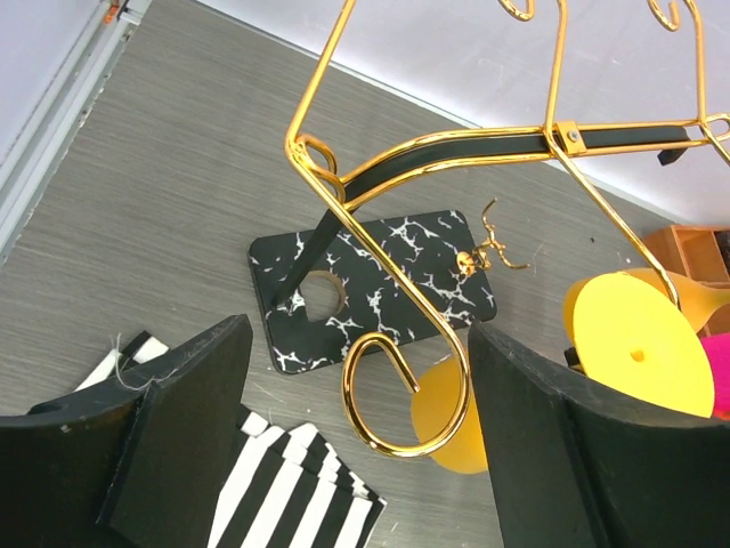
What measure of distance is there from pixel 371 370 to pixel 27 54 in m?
0.444

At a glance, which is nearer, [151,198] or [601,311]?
[601,311]

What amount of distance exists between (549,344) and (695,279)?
0.313 metres

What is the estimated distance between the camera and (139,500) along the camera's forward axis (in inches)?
3.01

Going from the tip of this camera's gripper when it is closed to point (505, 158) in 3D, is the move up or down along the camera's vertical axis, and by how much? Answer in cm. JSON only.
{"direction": "up", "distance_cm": 7.7}

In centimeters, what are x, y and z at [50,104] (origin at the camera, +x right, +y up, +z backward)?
(-31.5, 17.1, -44.2)

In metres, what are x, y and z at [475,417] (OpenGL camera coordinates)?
(0.068, -0.087, -0.276)

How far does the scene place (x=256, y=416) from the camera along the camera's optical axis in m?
0.409

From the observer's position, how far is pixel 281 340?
1.384 ft

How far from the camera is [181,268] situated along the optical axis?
0.428 m

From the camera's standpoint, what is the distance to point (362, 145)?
54.5 centimetres

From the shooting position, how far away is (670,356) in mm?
200

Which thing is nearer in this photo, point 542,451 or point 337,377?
point 542,451

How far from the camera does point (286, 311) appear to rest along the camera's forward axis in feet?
1.416

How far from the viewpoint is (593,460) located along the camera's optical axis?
6.9 centimetres

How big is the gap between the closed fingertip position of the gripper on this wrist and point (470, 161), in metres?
0.114

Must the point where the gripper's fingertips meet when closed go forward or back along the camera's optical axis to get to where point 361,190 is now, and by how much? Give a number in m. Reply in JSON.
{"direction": "forward", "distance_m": 0.074}

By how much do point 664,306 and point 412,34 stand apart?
1.481 feet

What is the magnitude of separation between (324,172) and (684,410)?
0.185m

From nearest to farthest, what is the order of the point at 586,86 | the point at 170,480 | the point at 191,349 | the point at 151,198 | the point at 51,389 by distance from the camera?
the point at 170,480 < the point at 191,349 < the point at 51,389 < the point at 151,198 < the point at 586,86

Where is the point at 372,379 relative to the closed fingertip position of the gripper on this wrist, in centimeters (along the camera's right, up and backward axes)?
(0.9, -9.0, -31.1)

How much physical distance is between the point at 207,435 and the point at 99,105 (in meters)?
0.460

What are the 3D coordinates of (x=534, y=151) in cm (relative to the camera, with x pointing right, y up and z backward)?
(9.0, 6.6, -23.7)

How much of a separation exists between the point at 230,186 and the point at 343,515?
0.339 m

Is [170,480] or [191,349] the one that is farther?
[191,349]

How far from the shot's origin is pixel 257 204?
474 mm

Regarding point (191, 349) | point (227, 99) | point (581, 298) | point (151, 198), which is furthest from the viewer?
point (227, 99)
